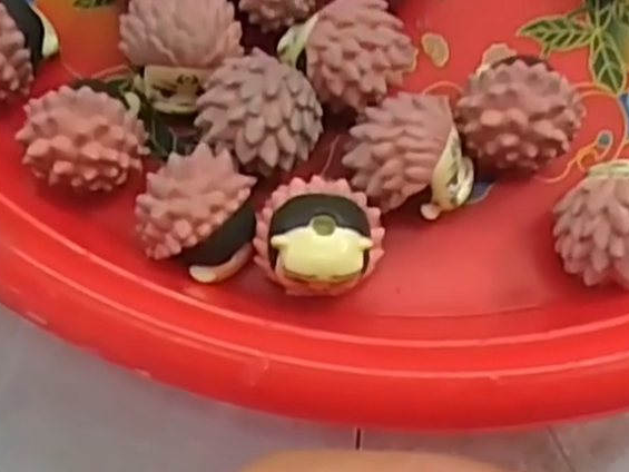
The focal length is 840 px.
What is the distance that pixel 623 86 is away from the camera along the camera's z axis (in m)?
0.15

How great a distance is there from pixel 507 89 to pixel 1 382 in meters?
0.10

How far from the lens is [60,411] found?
147mm

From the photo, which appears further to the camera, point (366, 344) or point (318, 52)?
point (318, 52)

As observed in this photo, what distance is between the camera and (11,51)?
0.14m

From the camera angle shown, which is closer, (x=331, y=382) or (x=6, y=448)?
(x=331, y=382)

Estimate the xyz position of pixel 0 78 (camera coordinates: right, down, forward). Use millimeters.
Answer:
(-53, -26, 142)

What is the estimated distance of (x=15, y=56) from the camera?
0.14 m

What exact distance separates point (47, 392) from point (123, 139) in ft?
0.15

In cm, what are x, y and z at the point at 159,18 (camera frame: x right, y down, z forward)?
(-2.5, -3.5, 13.7)

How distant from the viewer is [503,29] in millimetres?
156

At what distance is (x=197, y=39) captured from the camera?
0.451 ft

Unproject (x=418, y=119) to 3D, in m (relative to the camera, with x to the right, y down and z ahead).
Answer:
(0.016, -0.018, 0.133)

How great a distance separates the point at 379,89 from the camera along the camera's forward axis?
0.14 m

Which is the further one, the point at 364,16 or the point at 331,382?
the point at 364,16

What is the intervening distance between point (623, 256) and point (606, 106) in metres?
0.03

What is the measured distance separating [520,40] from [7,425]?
0.375ft

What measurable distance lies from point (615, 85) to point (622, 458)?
0.07 metres

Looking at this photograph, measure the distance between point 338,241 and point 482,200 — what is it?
0.03m

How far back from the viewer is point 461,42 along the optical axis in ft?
0.51

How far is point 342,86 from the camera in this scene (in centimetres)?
13.9
